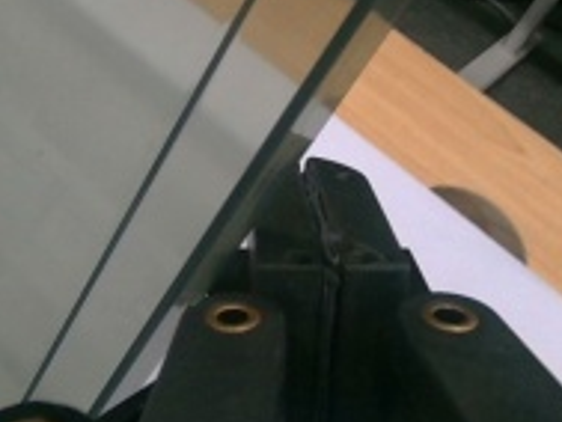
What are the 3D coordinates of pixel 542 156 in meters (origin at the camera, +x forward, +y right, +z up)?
(0.297, 0.118, 0.025)

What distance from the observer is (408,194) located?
0.750ft

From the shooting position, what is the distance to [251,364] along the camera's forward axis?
0.066 meters

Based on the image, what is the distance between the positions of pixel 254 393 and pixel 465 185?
225 millimetres

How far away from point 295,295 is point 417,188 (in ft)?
0.517

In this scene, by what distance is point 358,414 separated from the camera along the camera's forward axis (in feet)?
0.277

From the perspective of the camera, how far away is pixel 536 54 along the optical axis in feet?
5.237

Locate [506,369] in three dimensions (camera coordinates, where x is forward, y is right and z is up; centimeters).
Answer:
(6.5, 2.2, -1.5)

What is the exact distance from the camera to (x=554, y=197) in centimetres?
28.3

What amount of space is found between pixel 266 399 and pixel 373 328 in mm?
26

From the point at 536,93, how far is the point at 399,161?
1.368m

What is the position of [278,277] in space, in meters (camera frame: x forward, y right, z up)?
(0.081, -0.001, -0.008)

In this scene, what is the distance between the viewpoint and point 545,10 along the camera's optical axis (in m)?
1.420

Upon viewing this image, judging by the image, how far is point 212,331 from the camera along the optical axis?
0.071 metres

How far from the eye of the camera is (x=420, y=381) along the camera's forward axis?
6.7 centimetres

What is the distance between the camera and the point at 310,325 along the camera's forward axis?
82 millimetres

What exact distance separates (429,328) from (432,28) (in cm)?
157.4
